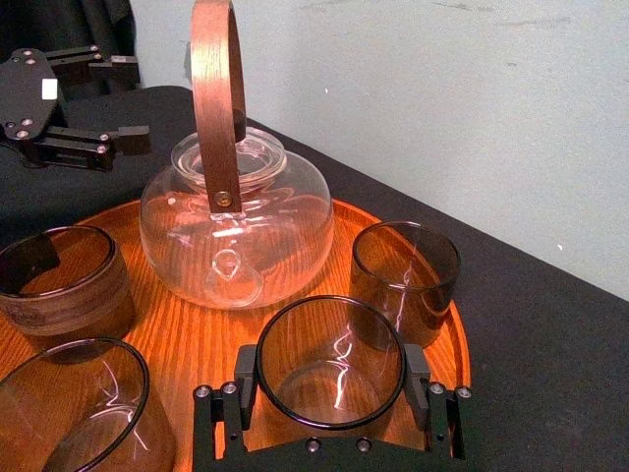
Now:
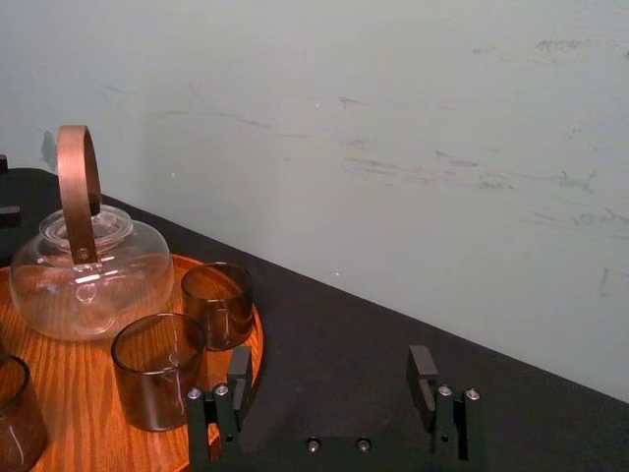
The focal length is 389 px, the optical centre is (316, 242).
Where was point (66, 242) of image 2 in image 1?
[201, 178]
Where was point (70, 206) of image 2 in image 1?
[207, 125]
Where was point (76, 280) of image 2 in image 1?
[213, 233]
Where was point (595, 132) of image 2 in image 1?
out of view
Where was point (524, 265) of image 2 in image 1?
out of view
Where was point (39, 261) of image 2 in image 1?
[171, 201]
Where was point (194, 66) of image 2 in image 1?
out of view
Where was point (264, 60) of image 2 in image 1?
out of view
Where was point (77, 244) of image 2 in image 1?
[215, 183]
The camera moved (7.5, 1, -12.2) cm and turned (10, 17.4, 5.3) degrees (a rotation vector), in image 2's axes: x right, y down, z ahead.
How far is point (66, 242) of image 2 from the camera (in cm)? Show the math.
Match in image 1: (201, 178)
Lens distortion: small
Without the rotation = (201, 178) rotated by (-10, -17.4, -5.3) degrees = (54, 261)
Shift in y = 261 - 242 = 19 px
Pixels from centre = 261 - 242 = 19 px
Depth = (focal length * move down - pixels from centre * move ahead) / shift = (389 * 1 - 19 * (-12.2)) / 19 = (389 - (-231.8)) / 19 = 620.8 / 19 = 32.7 cm
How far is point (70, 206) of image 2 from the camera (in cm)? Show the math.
Match in image 1: (207, 125)
Lens distortion: small
Without the rotation = (207, 125) rotated by (-10, -17.4, -5.3) degrees = (61, 202)
Shift in x = 61 - 70 = -9 px, too small to triangulate
Depth by eye ≈ 29.6 cm
